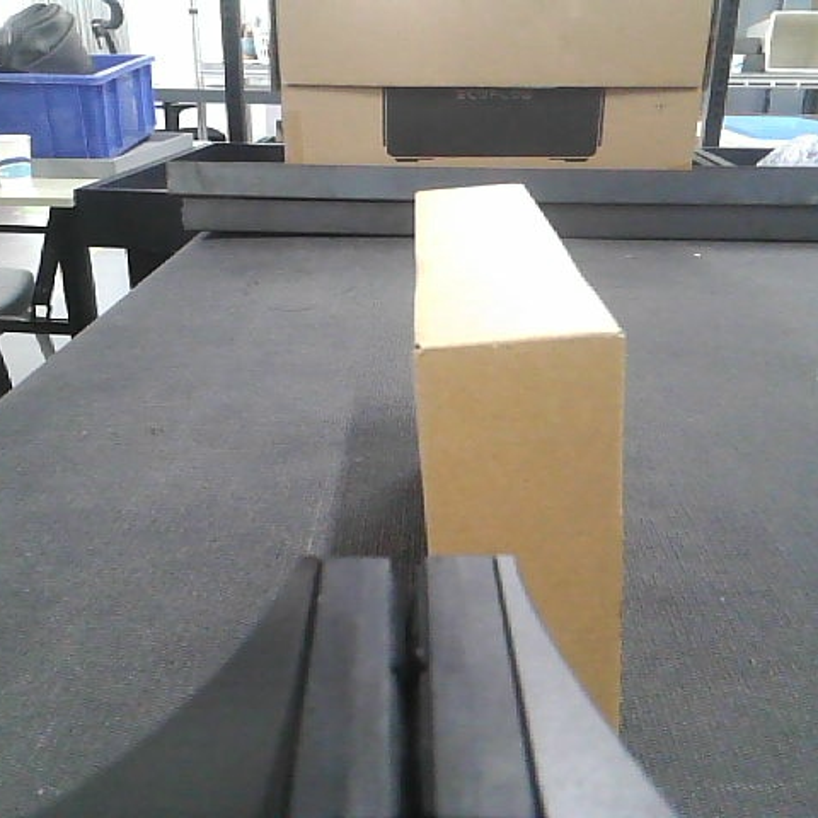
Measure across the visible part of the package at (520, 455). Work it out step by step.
Real span ~ 5.4 cm
Edges: (421, 455), (621, 455)
Apparent span = 621 - 421 = 200 px
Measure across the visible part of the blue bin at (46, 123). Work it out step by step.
Real span ~ 14.8 cm
Edges: (45, 74), (48, 157)
Apparent span = sqrt((48 - 45)**2 + (157 - 74)**2) = 83 px
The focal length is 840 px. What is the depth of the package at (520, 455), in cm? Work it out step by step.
Distance = focal length * real span / apparent span = 840 * 5.4 / 200 = 22.7 cm
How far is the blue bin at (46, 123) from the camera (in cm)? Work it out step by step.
Distance = focal length * real span / apparent span = 840 * 14.8 / 83 = 149.8 cm
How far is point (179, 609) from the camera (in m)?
0.356
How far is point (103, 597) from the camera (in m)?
0.365
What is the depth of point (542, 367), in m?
0.218
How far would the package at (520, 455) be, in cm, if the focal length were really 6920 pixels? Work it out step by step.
Distance = focal length * real span / apparent span = 6920 * 5.4 / 200 = 186.8 cm
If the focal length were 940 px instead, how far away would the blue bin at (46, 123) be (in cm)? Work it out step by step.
Distance = focal length * real span / apparent span = 940 * 14.8 / 83 = 167.6 cm
